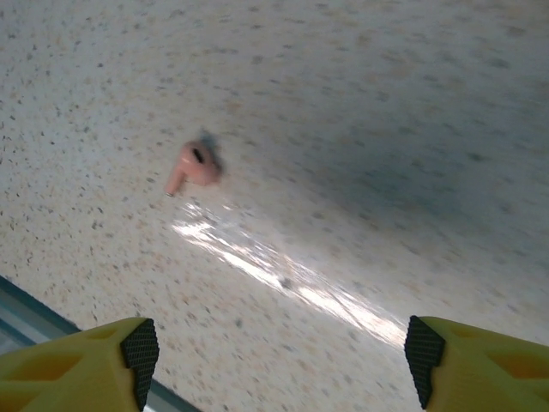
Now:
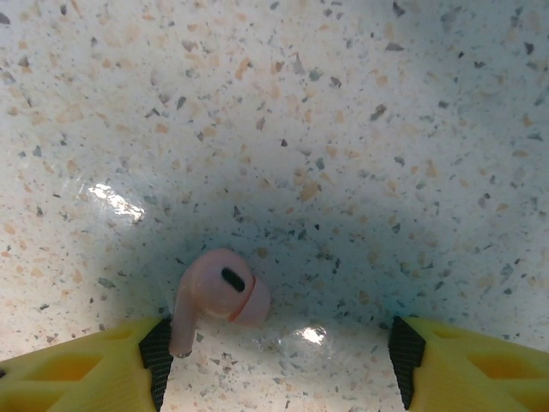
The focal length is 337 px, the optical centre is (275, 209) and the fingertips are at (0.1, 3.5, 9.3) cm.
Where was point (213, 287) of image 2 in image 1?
[189, 162]
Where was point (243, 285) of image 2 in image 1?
[203, 159]
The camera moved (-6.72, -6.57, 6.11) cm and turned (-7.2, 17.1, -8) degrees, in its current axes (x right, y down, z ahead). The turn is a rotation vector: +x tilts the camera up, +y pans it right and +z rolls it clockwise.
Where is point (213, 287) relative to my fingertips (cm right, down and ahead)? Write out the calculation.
In image 1: (189, 162)
Lens distortion: small
Without the rotation = (189, 162) rotated by (7.2, -17.1, 8) degrees = (77, 87)
Shift in y = 87 - 287 = -200 px
Pixels from centre = 87 - 209 = -122 px
Depth = (focal length * move down - pixels from centre * move ahead) / shift = (337 * (-6.57) - (-122) * 6.11) / (-200) = (-2214.09 - (-745.42)) / (-200) = -1468.67 / (-200) = 7.3 cm
Right of the camera = (x - centre x) * depth / focal length = (213 - 275) * 7.3 / 337 = -1.3 cm
Down from the camera = (y - centre y) * depth / focal length = (287 - 209) * 7.3 / 337 = 1.7 cm
Offset = (right, down, depth) - fingertips = (-1.3, 1.7, 7.3) - (0.1, 3.5, 9.3) = (-1.4, -1.8, -2.0) cm
Would closing now pinch that exact spot? no
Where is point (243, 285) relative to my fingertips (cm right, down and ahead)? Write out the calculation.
In image 1: (203, 159)
Lens distortion: small
Without the rotation = (203, 159) rotated by (7.2, -17.1, 8) degrees = (95, 87)
Shift in y = 87 - 285 = -198 px
Pixels from centre = 87 - 209 = -122 px
Depth = (focal length * move down - pixels from centre * move ahead) / shift = (337 * (-6.57) - (-122) * 6.11) / (-198) = (-2214.09 - (-745.42)) / (-198) = -1468.67 / (-198) = 7.4 cm
Right of the camera = (x - centre x) * depth / focal length = (243 - 275) * 7.4 / 337 = -0.7 cm
Down from the camera = (y - centre y) * depth / focal length = (285 - 209) * 7.4 / 337 = 1.7 cm
Offset = (right, down, depth) - fingertips = (-0.7, 1.7, 7.4) - (0.1, 3.5, 9.3) = (-0.8, -1.8, -1.9) cm
Would closing now pinch that exact spot? no
